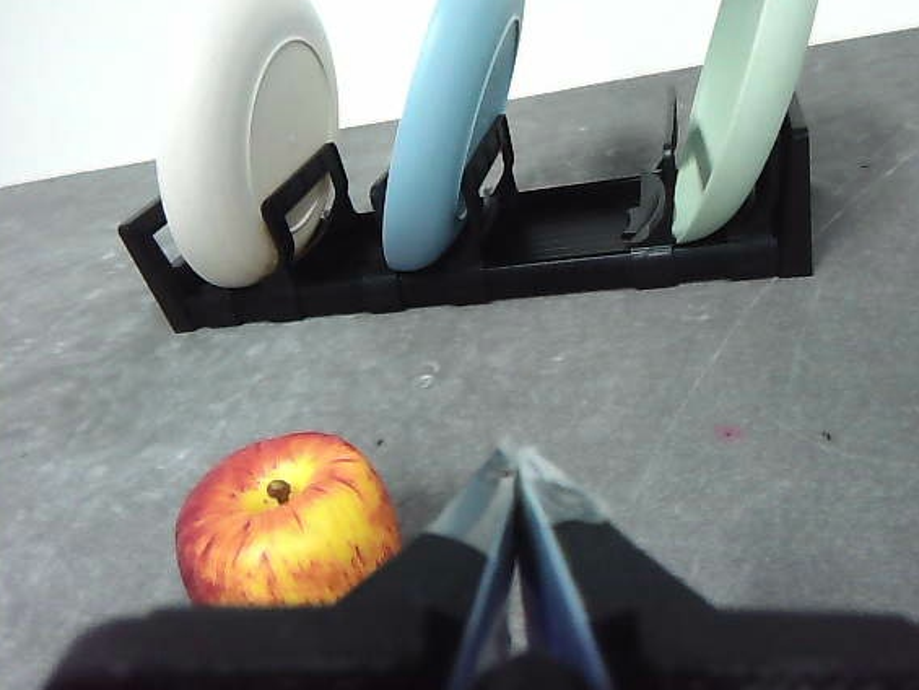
> Which direction must the plate @ x=254, y=101 be moved, horizontally, to be centred in the photograph?
Right
> If the camera-carrying gripper advances 5.1 cm, do the fingertips travel past the point even with the apple? (yes/no)
No
> Does the hand show up to the right of the apple in the frame? (yes/no)
Yes
> Toward the plate @ x=254, y=101: does the apple go closer to the camera or farther from the camera?
Farther
> To get to the plate @ x=254, y=101, does the apple need to travel up or down in the frame?
Up
